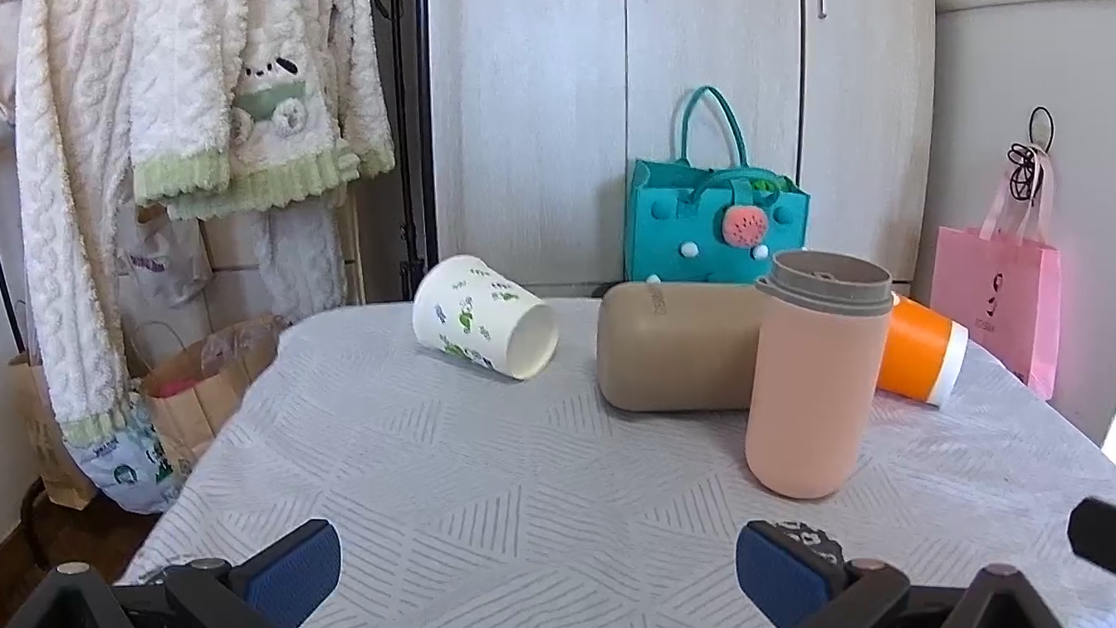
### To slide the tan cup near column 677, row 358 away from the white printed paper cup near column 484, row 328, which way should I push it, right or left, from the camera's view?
right

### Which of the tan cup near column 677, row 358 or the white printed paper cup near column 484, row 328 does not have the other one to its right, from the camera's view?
the tan cup

